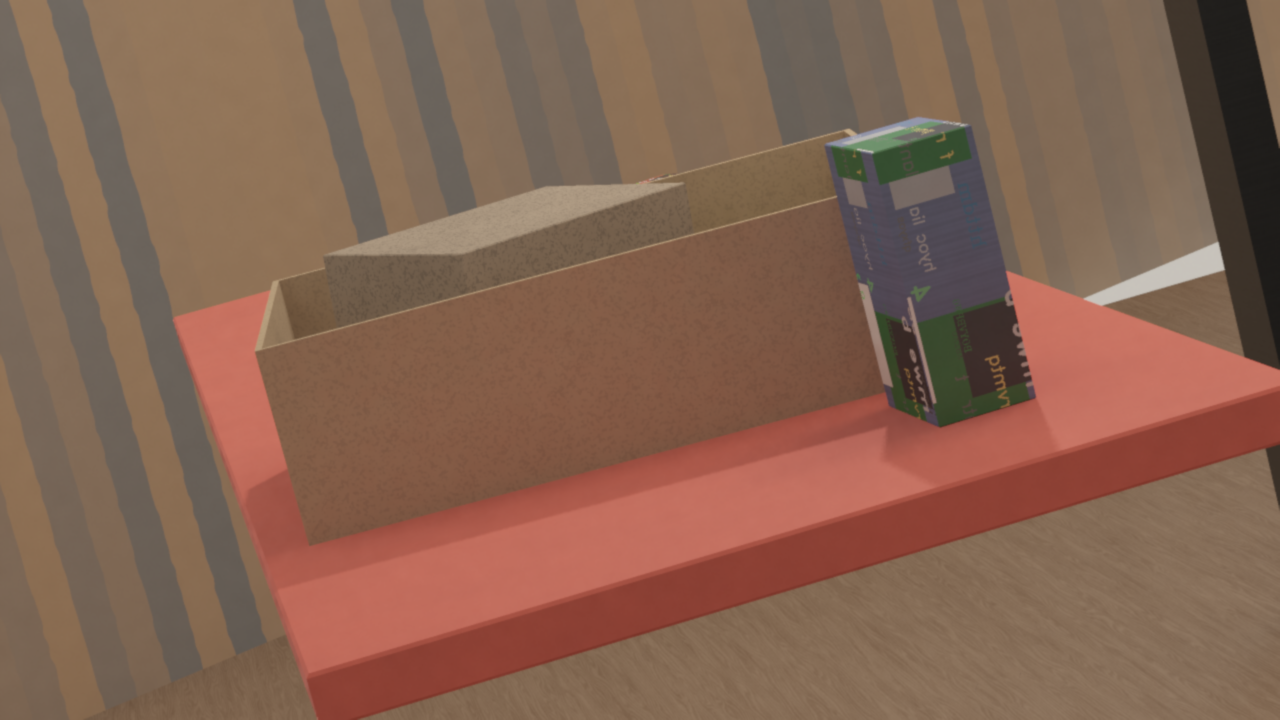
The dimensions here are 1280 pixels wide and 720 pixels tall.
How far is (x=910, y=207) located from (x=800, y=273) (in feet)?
0.491

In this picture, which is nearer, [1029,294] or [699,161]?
[1029,294]

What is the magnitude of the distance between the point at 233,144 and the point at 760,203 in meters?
3.518

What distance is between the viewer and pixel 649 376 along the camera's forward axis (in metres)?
1.982

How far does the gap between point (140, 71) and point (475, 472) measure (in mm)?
3721

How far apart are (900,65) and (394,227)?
120.9cm

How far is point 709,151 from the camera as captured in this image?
6.290 meters

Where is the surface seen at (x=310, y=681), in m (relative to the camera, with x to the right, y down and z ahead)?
(-0.164, 0.160, 1.681)

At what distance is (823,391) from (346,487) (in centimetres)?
28.6

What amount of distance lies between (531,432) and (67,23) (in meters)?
3.685

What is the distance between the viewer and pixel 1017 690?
4378 mm

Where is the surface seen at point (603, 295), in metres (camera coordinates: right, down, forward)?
(-0.021, -0.038, 1.973)

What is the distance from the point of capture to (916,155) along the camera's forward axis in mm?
1841

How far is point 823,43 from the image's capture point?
21.175 feet

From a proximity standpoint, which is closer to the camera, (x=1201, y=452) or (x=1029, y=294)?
(x=1201, y=452)

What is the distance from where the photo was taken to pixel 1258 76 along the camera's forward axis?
4177 mm

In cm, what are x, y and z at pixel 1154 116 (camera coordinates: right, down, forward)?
(106.3, -50.3, 697.3)

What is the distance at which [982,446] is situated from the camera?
179.2 cm

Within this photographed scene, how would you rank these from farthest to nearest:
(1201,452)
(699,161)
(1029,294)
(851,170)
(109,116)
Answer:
(699,161) > (109,116) > (1029,294) > (851,170) > (1201,452)

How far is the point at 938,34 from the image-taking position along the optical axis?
6626 mm

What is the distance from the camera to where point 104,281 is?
554.9 centimetres

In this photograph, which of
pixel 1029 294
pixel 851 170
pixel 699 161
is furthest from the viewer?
pixel 699 161
